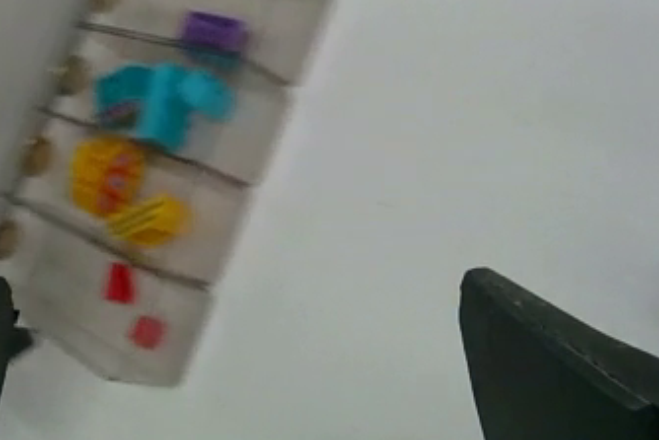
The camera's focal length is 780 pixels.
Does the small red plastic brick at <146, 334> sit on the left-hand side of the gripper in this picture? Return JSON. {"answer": true}
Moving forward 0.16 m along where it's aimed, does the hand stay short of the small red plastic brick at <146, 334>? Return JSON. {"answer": true}
